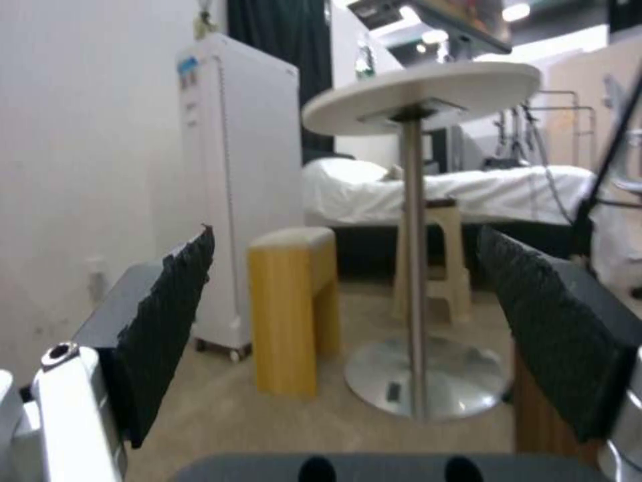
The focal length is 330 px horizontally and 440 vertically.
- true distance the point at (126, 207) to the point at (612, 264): 97 inches
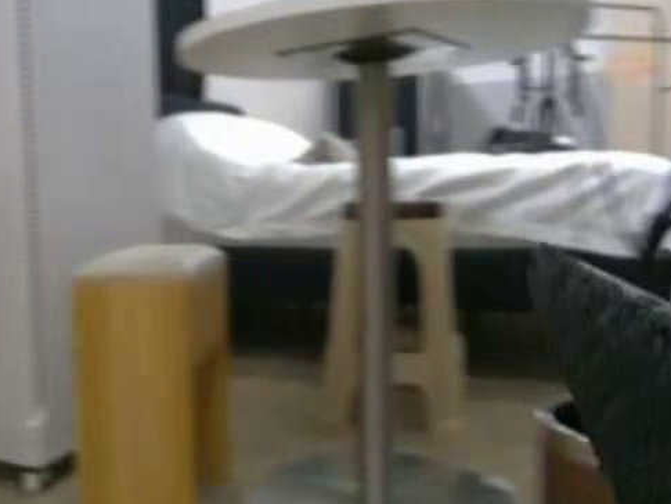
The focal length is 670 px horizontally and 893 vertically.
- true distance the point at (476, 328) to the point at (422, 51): 59 inches
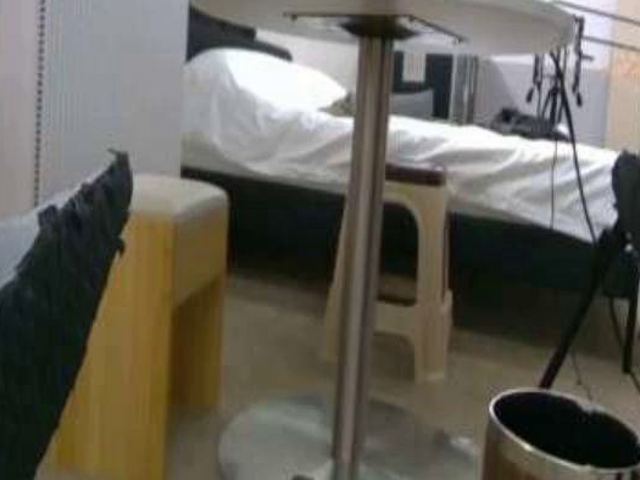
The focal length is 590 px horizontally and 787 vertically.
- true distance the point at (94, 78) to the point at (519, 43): 39 inches
